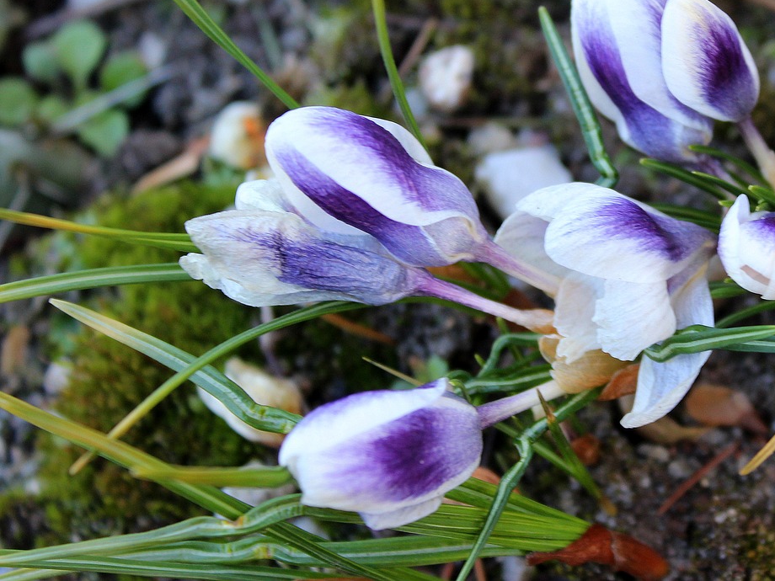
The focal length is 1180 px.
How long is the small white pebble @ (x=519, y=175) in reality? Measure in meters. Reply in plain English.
The longest visible dimension of the small white pebble @ (x=519, y=175) is 0.02 meters.
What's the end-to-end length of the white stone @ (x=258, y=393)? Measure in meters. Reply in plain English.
The real-world length of the white stone @ (x=258, y=393) comes to approximately 0.02 meters.
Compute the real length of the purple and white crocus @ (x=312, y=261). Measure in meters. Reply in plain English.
At its longest, the purple and white crocus @ (x=312, y=261) measures roughly 0.06 meters.
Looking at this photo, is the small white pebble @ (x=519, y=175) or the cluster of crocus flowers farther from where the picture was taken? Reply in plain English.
Of the small white pebble @ (x=519, y=175) and the cluster of crocus flowers, the one farther from the camera is the small white pebble.
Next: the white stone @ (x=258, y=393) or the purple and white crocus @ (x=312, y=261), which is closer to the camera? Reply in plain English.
Looking at the white stone @ (x=258, y=393) and the purple and white crocus @ (x=312, y=261), the camera sits closer to the purple and white crocus.
